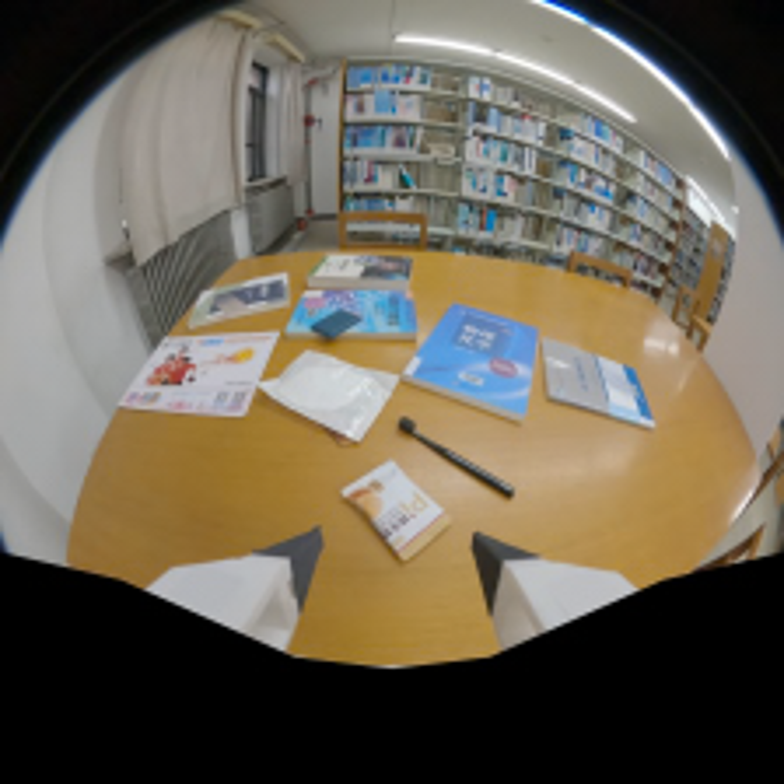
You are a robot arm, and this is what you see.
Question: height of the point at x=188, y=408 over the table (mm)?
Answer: 0

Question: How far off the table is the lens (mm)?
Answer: 332

